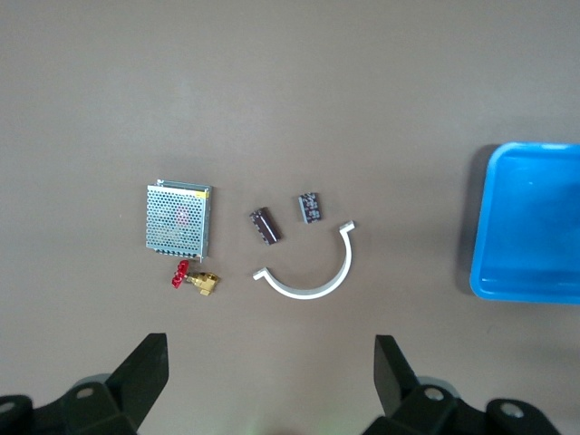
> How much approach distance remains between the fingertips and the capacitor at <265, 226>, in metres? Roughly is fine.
0.44
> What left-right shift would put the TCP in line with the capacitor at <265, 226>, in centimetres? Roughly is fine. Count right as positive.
-4
